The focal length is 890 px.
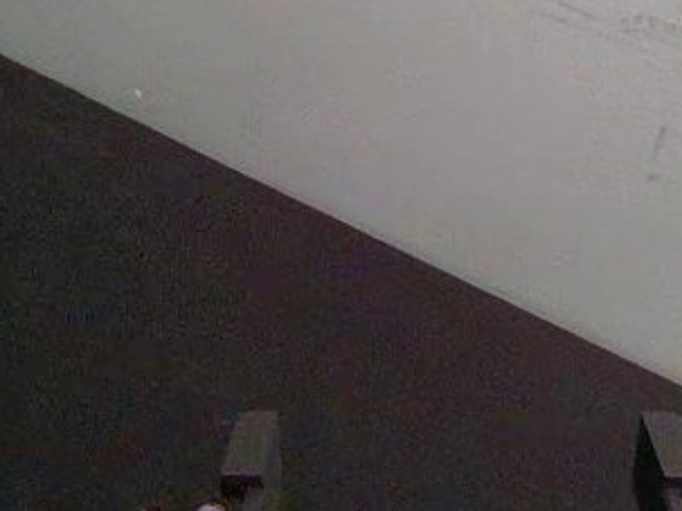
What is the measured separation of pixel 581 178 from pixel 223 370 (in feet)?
0.61

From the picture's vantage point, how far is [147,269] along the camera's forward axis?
1.254 ft

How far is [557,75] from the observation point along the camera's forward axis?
392mm

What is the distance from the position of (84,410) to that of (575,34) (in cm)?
25.1

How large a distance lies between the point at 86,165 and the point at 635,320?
27.5cm

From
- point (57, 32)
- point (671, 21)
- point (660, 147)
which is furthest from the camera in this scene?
point (57, 32)

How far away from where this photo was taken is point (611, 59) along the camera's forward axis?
38.0 centimetres

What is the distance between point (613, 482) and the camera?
0.36 metres

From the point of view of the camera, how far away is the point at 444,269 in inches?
18.02

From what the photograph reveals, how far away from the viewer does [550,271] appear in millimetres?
438

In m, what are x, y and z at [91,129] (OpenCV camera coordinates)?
(-0.123, -0.063, 0.447)

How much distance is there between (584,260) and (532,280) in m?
0.03

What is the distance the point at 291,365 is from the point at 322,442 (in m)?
0.04

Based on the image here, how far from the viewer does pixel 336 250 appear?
1.402ft

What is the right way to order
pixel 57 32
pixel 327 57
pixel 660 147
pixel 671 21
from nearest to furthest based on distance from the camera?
pixel 671 21, pixel 660 147, pixel 327 57, pixel 57 32

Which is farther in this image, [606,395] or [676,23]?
[606,395]

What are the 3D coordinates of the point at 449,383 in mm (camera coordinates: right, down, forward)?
(46, 54, 380)

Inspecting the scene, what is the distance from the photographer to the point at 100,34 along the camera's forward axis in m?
0.47

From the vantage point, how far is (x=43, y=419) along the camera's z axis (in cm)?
31.4

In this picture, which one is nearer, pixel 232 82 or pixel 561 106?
pixel 561 106

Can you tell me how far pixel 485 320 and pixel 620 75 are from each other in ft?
0.42

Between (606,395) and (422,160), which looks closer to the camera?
(606,395)

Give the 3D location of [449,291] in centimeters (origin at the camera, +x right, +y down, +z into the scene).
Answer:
(5.2, 1.7, 42.6)
